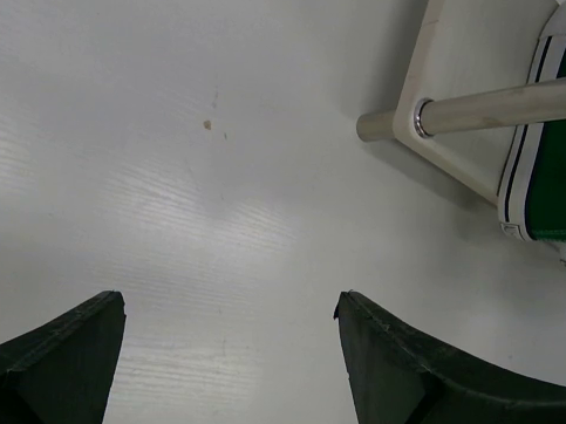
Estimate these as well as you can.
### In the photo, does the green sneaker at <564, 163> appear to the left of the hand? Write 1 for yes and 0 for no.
0

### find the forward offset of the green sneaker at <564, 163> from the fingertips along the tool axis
The green sneaker at <564, 163> is 21.6 centimeters ahead.

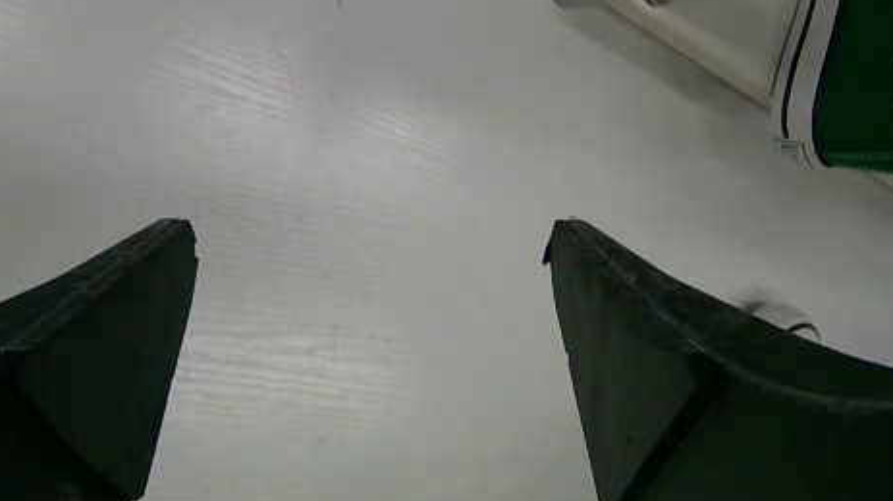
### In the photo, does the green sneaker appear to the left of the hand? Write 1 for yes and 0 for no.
0

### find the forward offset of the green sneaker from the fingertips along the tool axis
The green sneaker is 20.1 centimeters ahead.

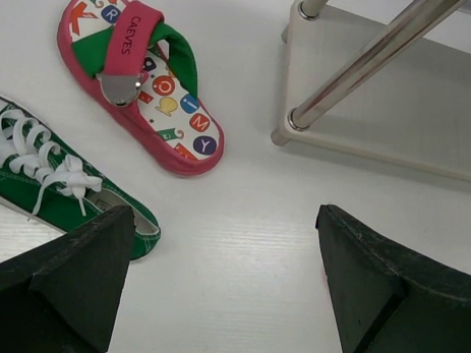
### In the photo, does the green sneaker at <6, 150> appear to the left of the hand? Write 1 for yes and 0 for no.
1

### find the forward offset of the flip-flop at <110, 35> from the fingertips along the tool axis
The flip-flop at <110, 35> is 31.1 centimeters ahead.

